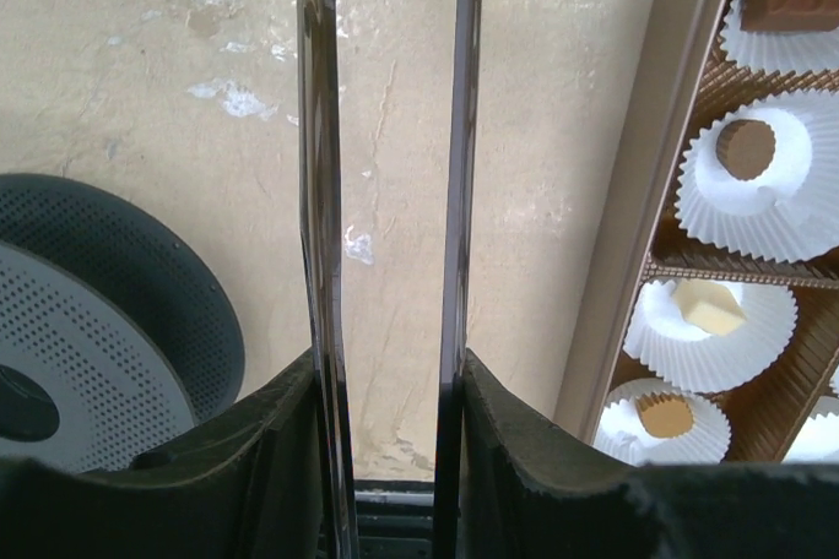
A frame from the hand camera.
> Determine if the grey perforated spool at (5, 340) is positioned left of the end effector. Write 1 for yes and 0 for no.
1
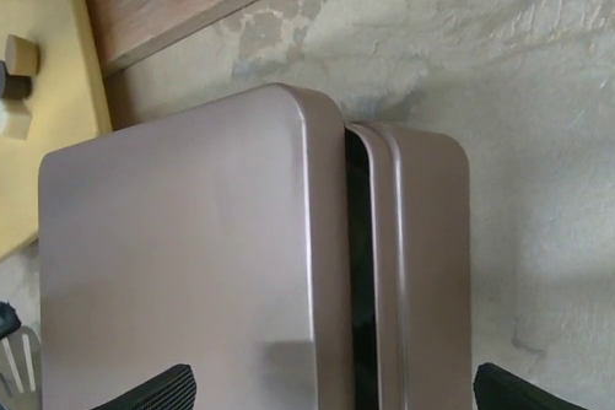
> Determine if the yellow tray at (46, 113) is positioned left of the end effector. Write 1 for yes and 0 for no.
1
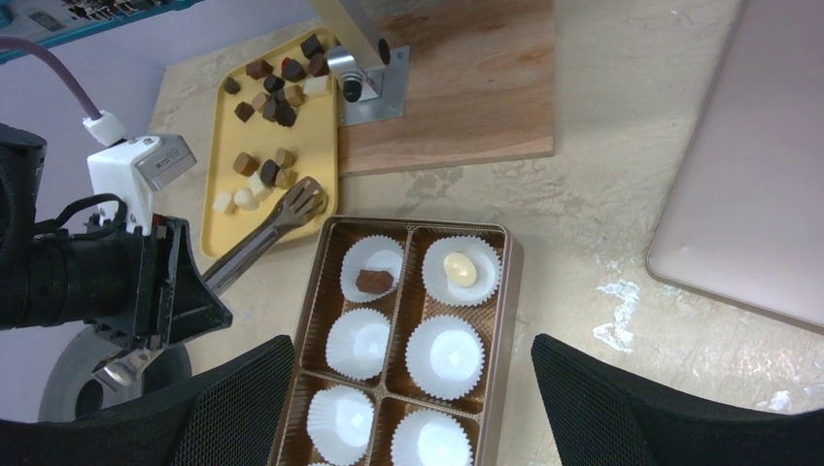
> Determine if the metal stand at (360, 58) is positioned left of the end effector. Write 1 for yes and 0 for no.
1
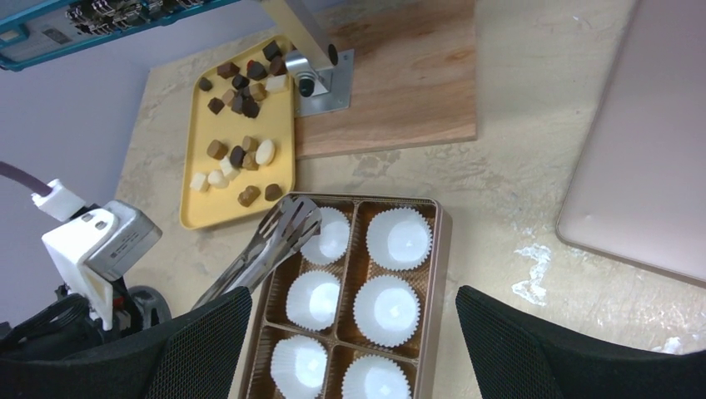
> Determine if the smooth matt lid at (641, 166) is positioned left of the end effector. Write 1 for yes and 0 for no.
0
